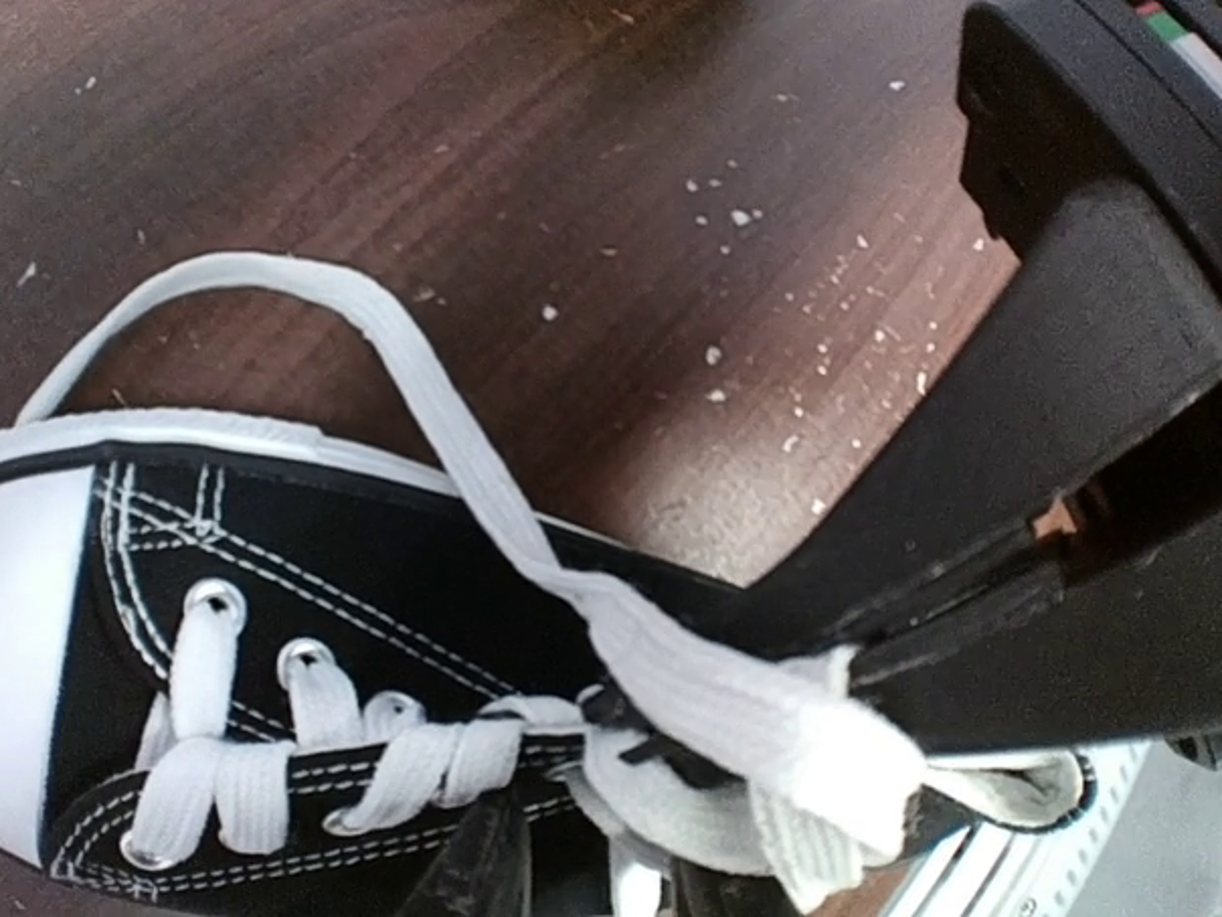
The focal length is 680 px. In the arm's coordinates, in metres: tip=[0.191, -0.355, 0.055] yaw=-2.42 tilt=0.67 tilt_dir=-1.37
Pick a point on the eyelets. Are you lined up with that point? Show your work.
Eyelets: at (215, 598)
Spot straight below the gripper: (579, 787)
Offset right in the picture: about -0.060 m
Offset up in the picture: about 0.029 m
Picture right, in the arm's axes = (cos(yaw), sin(yaw)) = (cos(-2.42), sin(-2.42)) = (-0.751, -0.661)
Picture up, in the arm's axes = (-sin(yaw), cos(yaw)) = (0.661, -0.751)
Move = offset right * picture right + offset up * picture up = -0.060 * (-0.751, -0.661) + 0.029 * (0.661, -0.751) = (0.064, 0.018) m
New position = tip + move = (0.191, -0.355) + (0.064, 0.018) = (0.255, -0.337) m
Distance to move = sqrt(0.064^2 + 0.018^2) = 0.066 m
Lined up (within 0.02 m)? 0.066 >= 0.02, so no
